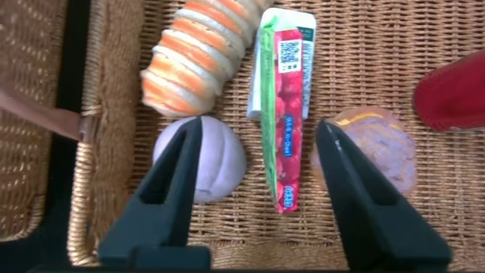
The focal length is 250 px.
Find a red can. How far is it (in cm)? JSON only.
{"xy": [450, 89], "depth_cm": 18.4}
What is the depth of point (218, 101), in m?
0.22
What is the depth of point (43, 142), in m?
0.21
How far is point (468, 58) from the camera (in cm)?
17.8
